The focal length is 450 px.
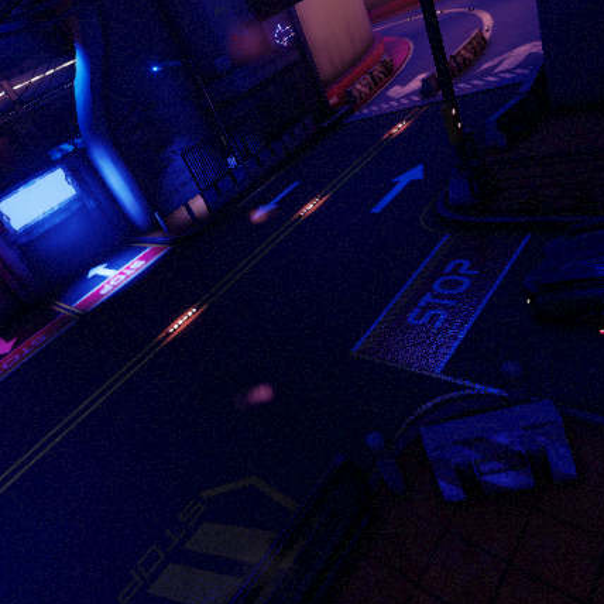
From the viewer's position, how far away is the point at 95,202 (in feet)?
70.4

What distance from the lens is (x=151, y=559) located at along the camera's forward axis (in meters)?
6.90

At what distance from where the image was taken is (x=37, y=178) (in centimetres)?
1889

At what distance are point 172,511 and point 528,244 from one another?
8.45 m

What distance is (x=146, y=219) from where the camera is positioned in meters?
21.2

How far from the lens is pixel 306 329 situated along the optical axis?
33.4 feet

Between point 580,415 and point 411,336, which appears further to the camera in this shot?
point 411,336

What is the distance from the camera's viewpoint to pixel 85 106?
18.8 metres

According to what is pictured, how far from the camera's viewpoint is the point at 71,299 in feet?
60.9

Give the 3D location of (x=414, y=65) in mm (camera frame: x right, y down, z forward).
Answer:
(6597, -14274, 27648)

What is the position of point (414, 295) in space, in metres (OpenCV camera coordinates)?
(2.28, -0.15, 9.68)

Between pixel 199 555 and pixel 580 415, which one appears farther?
pixel 199 555

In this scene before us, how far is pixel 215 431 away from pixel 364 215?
8008mm

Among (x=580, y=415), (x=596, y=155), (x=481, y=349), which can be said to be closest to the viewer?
(x=580, y=415)

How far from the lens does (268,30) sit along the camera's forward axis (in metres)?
21.5

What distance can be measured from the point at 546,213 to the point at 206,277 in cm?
961

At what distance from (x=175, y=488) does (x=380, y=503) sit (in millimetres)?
3752

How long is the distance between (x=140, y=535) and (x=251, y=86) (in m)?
19.2

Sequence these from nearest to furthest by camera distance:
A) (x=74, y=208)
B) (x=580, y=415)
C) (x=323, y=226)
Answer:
(x=580, y=415) → (x=323, y=226) → (x=74, y=208)

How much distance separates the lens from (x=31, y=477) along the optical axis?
9689mm

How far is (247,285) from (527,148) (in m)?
8.38

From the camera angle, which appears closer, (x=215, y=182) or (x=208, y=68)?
(x=215, y=182)

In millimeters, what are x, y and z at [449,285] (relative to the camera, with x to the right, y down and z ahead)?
(2934, -346, 9501)
